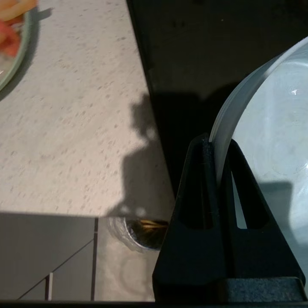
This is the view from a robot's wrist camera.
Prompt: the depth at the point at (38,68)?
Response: approximately 31.7cm

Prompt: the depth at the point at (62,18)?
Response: approximately 31.9cm

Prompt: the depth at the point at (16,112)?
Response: approximately 31.6cm

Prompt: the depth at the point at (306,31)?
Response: approximately 28.5cm

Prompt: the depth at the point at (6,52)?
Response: approximately 29.9cm

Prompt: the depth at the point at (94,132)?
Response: approximately 30.7cm

